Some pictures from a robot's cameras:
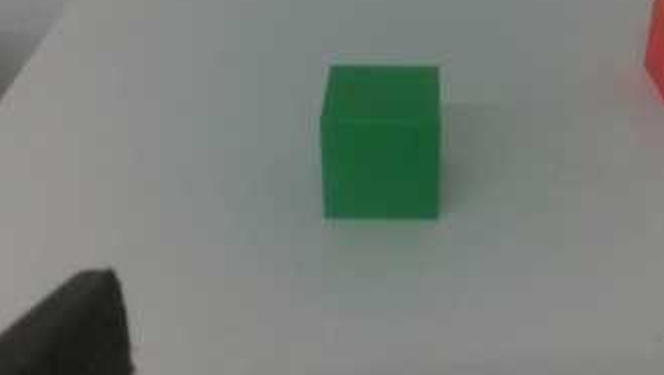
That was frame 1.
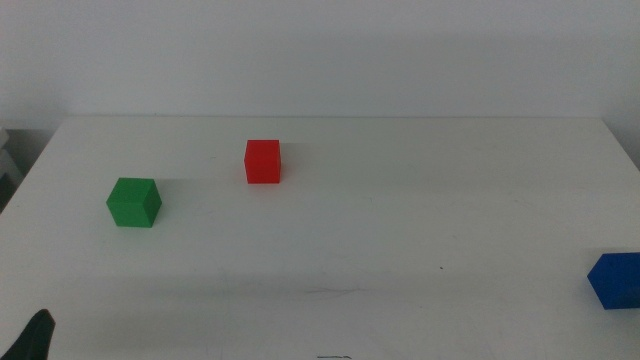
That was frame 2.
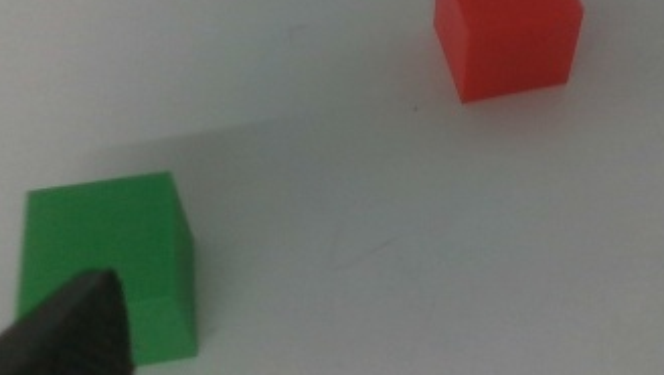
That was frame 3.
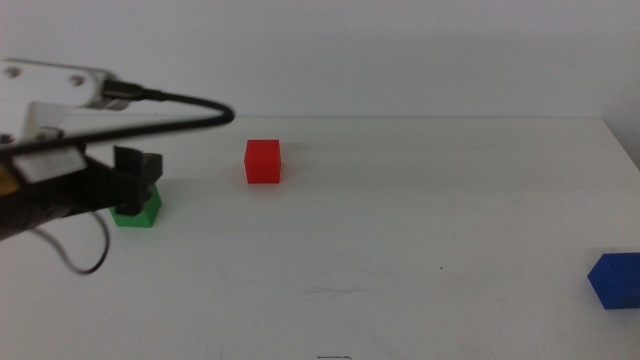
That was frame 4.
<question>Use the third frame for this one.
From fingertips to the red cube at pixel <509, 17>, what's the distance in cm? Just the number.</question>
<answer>28.1</answer>
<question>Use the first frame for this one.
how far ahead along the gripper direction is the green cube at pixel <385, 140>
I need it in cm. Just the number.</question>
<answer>25.2</answer>
